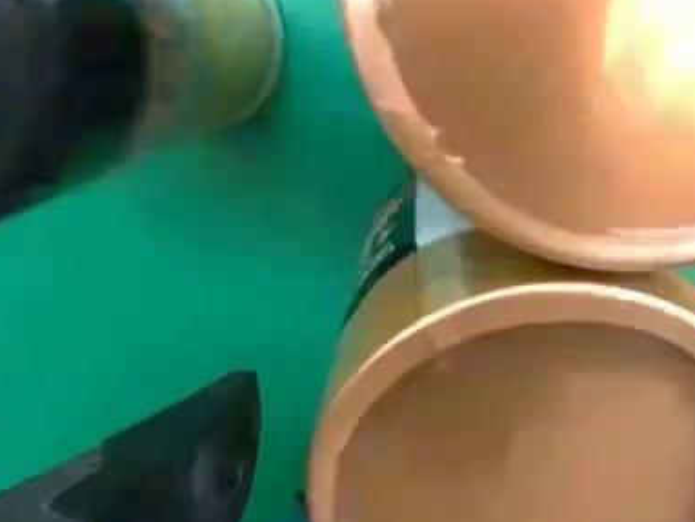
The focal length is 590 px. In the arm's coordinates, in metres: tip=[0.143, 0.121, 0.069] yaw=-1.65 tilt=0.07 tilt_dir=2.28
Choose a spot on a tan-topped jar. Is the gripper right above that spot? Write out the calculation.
Tan-topped jar: at (550, 448)
Where the gripper would land: (465, 396)
Error right in the image: about 0.010 m
Error up in the image: about 0.013 m, after correcting for the viewing angle (in raw pixels, the point is below the landing spot)
Image right, in the arm's axes = (cos(yaw), sin(yaw)) = (cos(-1.65), sin(-1.65)) = (-0.079, -0.997)
Image up, in the arm's axes = (-sin(yaw), cos(yaw)) = (0.997, -0.079)
Move = error right * image right + error up * image up = 0.010 * (-0.079, -0.997) + 0.013 * (0.997, -0.079) = (0.012, -0.011) m
New position = tip + move = (0.143, 0.121) + (0.012, -0.011) = (0.155, 0.110) m
Distance to move = sqrt(0.012^2 + (-0.011)^2) = 0.016 m
Lined up (within 0.02 m)? 0.016 < 0.02, so yes
